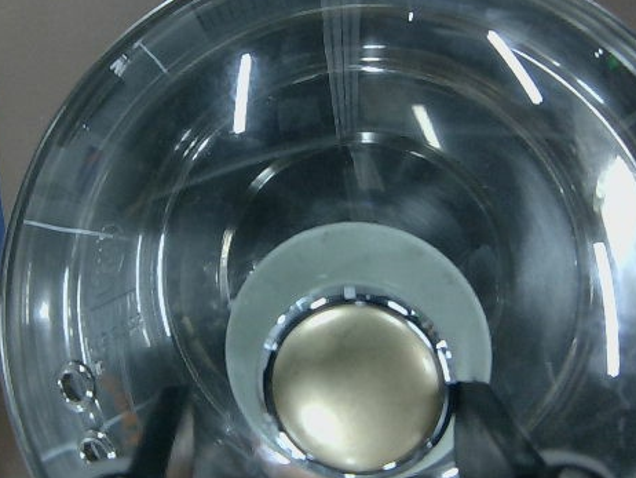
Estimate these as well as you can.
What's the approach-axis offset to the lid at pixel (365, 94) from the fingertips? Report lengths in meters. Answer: Still 0.071 meters.
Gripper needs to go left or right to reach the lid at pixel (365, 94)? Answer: Should be right.
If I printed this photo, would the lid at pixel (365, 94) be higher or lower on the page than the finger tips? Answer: The lid at pixel (365, 94) is higher in the photo.
